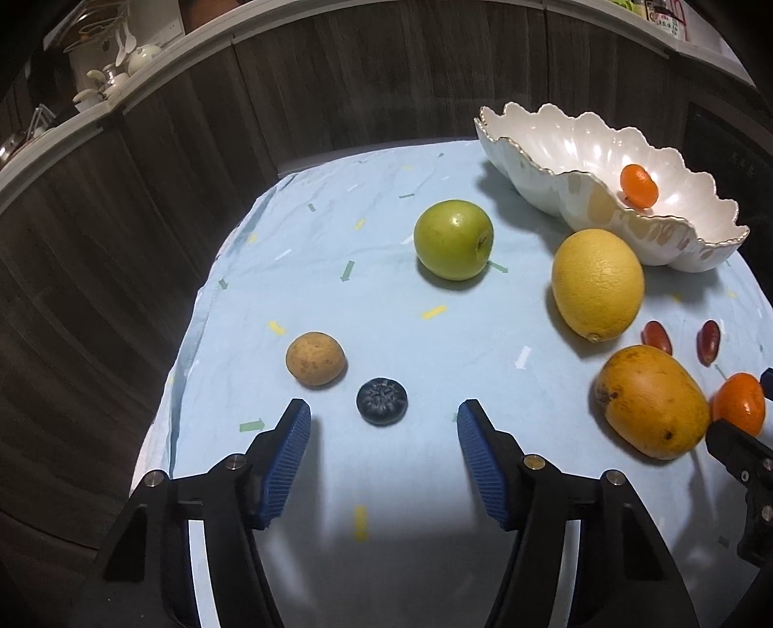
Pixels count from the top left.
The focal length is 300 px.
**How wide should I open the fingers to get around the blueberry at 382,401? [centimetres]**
2.2 cm

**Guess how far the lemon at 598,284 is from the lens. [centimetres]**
11.0 cm

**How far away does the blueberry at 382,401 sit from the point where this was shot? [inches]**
4.9 in

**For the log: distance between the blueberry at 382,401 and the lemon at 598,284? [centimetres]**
11.3 cm

